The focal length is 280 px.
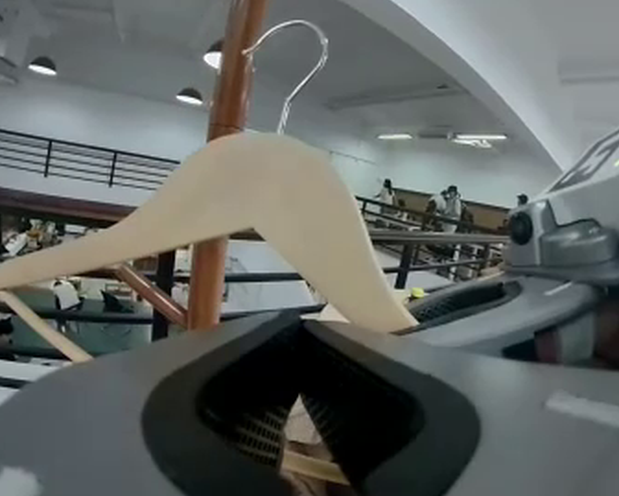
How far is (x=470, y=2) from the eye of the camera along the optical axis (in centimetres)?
142.0

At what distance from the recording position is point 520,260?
13.8cm

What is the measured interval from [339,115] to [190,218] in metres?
7.026

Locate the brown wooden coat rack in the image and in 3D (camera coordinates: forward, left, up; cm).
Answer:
(240,67), at (20.5, 6.1, 15.6)

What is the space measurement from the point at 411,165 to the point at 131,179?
7.201 meters

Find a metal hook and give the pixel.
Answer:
(323, 52)

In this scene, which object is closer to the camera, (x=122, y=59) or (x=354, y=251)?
(x=354, y=251)

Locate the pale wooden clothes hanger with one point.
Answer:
(234, 201)

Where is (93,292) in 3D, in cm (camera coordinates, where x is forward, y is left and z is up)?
(586.7, 519.9, -132.2)

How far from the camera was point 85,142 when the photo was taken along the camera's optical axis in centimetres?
493.0

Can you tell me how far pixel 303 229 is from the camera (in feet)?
0.392

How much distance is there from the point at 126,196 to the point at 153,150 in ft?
4.327

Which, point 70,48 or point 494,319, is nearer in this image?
point 494,319

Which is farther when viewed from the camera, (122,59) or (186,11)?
(122,59)

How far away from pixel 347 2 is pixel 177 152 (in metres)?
6.225

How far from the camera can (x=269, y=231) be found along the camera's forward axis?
4.72 inches

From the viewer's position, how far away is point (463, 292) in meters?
0.151

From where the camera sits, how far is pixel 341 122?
20.987ft

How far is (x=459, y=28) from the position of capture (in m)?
1.406

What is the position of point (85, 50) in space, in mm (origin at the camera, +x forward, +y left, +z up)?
(3922, 4875, 3950)
